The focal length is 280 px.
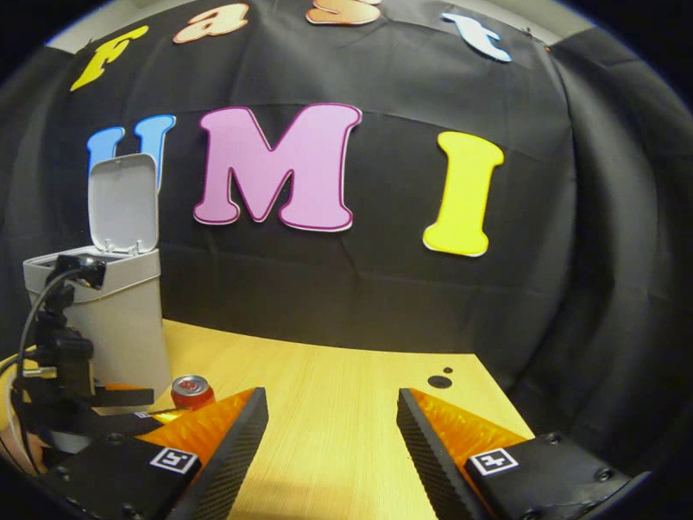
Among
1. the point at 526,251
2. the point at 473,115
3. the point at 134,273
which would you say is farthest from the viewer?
the point at 526,251

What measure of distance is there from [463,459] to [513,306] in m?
0.635

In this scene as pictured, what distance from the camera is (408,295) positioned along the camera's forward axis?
57.0 cm

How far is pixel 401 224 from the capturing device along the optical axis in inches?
20.40

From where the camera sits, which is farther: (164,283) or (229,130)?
(164,283)

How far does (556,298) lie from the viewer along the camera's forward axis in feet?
1.868

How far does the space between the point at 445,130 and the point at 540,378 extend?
2.505 feet

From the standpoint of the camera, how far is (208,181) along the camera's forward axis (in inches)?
19.62

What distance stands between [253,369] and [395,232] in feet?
1.402

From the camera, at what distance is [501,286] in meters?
0.560

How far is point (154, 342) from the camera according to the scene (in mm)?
355

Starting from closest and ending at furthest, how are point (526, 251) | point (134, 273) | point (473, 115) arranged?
1. point (134, 273)
2. point (473, 115)
3. point (526, 251)

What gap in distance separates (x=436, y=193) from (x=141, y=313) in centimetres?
56.4

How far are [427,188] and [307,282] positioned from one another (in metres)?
0.325

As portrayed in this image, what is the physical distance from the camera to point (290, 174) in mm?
496

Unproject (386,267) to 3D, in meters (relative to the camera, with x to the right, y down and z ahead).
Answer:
(0.081, 0.016, 0.550)

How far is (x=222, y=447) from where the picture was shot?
7.0cm

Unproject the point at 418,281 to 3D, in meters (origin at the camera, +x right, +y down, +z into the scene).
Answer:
(0.152, 0.048, 0.558)

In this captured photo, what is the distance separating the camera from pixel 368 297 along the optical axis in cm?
57.5

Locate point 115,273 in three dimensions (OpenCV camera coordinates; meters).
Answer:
(-0.294, 0.012, 0.257)

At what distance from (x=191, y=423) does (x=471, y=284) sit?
0.585 metres

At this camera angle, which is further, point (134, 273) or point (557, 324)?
point (557, 324)

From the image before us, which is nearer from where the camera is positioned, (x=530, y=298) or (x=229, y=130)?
(x=229, y=130)
